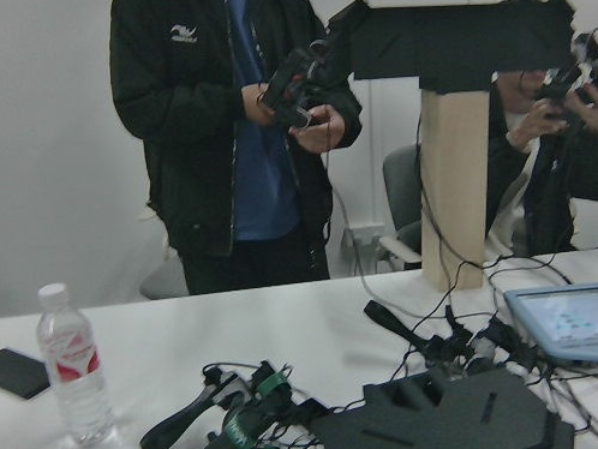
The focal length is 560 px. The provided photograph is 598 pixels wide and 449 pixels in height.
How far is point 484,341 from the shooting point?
848mm

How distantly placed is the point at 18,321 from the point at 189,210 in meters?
0.439

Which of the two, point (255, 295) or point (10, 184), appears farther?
point (10, 184)

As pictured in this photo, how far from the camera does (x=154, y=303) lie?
1166 mm

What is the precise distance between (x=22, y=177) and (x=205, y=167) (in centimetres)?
136.7

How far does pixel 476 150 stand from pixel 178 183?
717 millimetres

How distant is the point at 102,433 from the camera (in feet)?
2.591

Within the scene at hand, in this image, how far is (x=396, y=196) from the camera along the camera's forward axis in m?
1.719

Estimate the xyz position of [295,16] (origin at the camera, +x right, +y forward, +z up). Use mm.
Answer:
(-7, 1395, 522)

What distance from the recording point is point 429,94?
101.2cm

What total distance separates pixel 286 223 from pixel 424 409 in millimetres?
925

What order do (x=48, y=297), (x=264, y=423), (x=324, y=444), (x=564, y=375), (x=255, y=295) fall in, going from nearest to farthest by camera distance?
1. (x=324, y=444)
2. (x=264, y=423)
3. (x=48, y=297)
4. (x=564, y=375)
5. (x=255, y=295)

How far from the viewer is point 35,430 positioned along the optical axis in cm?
82.4

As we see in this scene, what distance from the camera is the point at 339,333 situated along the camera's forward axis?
1.000 meters

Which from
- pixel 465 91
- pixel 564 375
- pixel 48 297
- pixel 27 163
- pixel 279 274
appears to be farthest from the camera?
pixel 27 163

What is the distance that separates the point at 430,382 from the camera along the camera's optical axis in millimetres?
648

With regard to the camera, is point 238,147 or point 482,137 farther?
point 238,147

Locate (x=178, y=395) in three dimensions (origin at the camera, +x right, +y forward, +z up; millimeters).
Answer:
(-185, 872, -263)

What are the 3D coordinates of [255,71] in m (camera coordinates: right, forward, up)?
(-0.106, 1.359, 0.372)

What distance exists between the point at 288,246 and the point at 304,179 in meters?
0.192

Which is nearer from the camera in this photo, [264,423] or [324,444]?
[324,444]

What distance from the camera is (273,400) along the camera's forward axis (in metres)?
0.668

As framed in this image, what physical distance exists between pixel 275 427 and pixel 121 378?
33.2 centimetres
